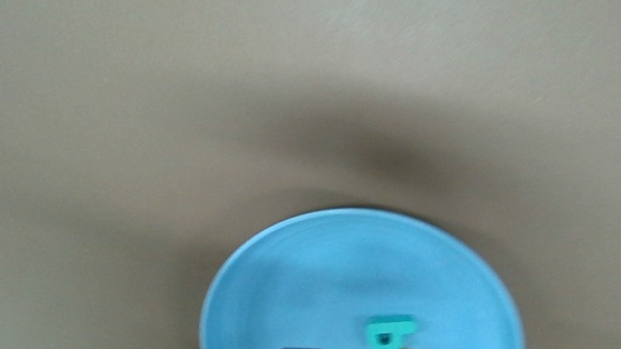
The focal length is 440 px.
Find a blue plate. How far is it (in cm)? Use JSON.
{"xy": [304, 284], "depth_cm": 27.5}
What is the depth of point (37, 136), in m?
0.269
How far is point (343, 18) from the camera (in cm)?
22.5
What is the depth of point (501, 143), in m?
0.237
